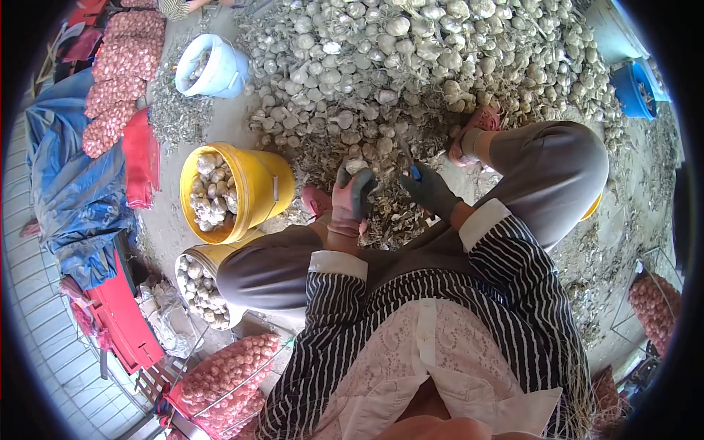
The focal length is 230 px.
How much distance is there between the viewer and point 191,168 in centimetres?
56.9

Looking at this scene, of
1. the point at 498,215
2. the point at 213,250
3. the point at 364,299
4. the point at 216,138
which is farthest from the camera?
the point at 216,138

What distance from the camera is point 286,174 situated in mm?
772

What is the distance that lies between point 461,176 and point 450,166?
50 millimetres

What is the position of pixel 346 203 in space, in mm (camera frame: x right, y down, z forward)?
(-2, -27, 425)

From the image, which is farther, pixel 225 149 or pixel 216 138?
pixel 216 138

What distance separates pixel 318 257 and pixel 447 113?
53.7 centimetres

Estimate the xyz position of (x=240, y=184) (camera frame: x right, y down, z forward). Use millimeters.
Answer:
(-268, -84, 514)

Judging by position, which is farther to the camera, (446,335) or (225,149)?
(225,149)

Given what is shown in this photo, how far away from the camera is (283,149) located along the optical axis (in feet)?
2.602

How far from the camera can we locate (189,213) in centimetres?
60.2

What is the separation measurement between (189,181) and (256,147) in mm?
324

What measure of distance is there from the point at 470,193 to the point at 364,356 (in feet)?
2.036

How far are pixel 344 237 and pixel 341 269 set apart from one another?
2.50 inches

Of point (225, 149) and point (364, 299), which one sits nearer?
point (364, 299)

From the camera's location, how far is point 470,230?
0.345 meters

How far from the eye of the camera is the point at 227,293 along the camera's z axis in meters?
0.416

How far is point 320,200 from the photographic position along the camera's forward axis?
72.1cm

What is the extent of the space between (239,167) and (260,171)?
7.6 cm

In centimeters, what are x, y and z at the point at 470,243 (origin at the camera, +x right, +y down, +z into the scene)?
(20.8, 4.4, 34.2)

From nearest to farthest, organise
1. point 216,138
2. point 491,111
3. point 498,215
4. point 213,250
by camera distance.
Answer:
point 498,215 → point 491,111 → point 213,250 → point 216,138

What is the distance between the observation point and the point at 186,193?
1.957ft

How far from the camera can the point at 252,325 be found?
42.04 inches
